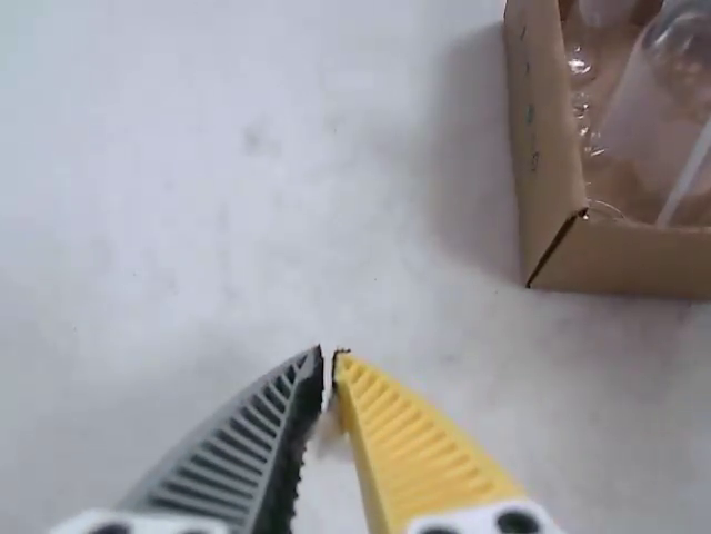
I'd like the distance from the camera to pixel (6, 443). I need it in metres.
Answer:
Approximately 0.166 m.
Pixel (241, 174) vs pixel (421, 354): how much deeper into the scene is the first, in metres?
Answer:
My estimate is 0.035 m.
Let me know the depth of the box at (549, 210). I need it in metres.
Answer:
Its depth is about 0.160 m.
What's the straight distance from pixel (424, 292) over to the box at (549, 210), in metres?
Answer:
About 0.051 m.
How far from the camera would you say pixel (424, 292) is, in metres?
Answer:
It's roughly 0.183 m from the lens.
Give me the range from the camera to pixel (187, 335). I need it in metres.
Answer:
The depth is 0.179 m.
